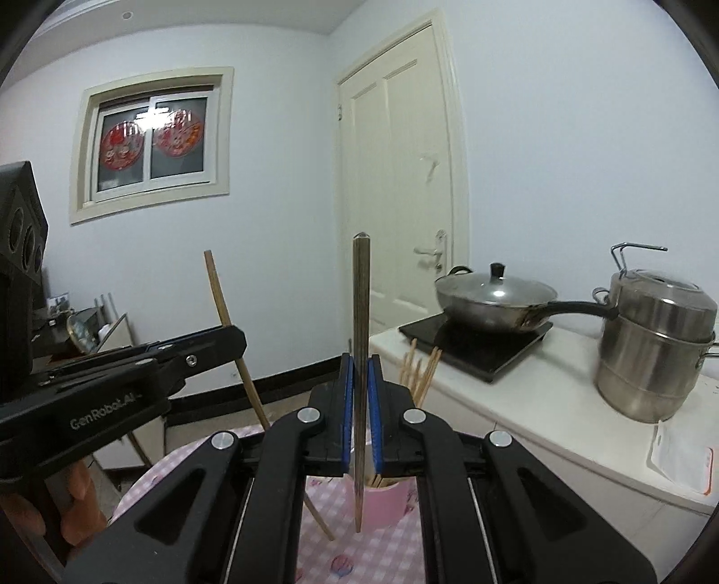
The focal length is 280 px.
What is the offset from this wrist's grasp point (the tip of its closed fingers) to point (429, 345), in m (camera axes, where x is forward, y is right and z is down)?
(0.452, 0.154, 0.077)

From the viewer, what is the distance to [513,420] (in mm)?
362

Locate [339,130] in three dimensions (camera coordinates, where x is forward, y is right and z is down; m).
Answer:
(1.520, -0.119, -1.014)

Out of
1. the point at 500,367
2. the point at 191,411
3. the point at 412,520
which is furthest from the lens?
the point at 191,411

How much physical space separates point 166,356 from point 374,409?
0.268ft

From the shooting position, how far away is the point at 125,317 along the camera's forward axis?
1.078m

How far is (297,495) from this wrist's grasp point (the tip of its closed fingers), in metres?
0.081

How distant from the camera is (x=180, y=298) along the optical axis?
133.6cm

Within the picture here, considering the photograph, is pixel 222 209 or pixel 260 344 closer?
pixel 222 209

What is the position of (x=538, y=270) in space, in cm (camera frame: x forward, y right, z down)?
(72.8, 55.7, -6.9)

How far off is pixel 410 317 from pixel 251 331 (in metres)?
0.951

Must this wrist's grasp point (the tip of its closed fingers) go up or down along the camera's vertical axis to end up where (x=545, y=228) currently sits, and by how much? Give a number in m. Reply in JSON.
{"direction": "up", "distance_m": 0.228}

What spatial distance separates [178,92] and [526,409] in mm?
2108

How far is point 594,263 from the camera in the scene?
0.559 metres

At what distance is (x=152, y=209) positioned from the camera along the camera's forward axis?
1.159 meters

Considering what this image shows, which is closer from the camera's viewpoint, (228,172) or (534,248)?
(534,248)

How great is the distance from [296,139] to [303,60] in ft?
2.072

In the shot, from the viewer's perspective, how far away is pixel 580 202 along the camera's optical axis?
562 mm

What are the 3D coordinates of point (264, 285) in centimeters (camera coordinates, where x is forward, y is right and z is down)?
(158.4, -55.7, -4.7)

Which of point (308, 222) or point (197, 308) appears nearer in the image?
point (197, 308)

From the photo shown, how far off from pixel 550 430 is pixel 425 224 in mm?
936

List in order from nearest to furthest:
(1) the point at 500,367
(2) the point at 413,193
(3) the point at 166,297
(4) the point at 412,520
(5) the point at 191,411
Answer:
(4) the point at 412,520 → (1) the point at 500,367 → (2) the point at 413,193 → (3) the point at 166,297 → (5) the point at 191,411

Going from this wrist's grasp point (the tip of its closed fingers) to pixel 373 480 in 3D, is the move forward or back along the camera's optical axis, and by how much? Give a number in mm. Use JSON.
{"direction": "forward", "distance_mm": 153}

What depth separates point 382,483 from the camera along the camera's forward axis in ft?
0.913

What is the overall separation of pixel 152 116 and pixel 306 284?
150.1cm

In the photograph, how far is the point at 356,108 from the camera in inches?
52.59

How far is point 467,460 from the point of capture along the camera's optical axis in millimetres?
62
